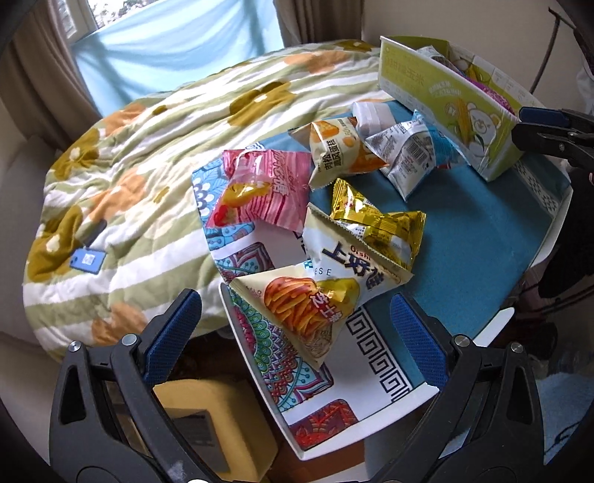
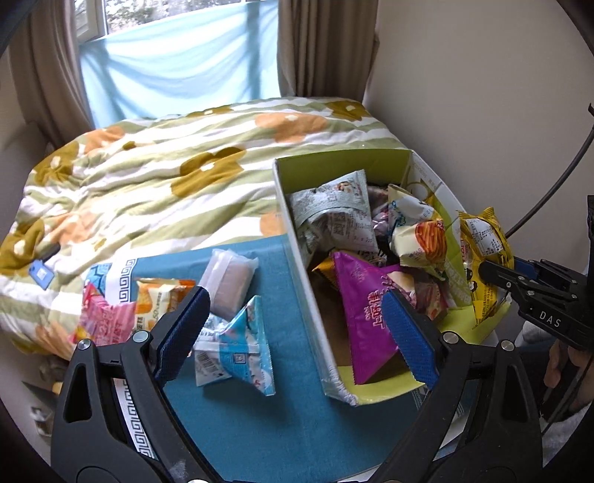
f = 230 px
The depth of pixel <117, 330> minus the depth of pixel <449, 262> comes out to -7.0 centimeters.
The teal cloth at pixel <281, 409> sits 22.9 centimeters from the camera.
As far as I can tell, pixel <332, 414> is 22.4 centimeters from the camera.
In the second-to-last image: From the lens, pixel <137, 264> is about 50.8 centimeters away.
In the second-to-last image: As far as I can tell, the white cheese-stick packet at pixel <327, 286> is 17.0 centimeters from the camera.
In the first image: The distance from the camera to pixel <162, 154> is 69.2 centimeters.
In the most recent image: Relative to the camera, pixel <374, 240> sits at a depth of 26.5 centimeters.
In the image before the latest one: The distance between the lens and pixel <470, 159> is 27.9 centimeters.
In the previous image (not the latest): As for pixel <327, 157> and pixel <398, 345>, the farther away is pixel <327, 157>.
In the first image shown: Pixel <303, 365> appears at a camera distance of 20.3 centimeters.
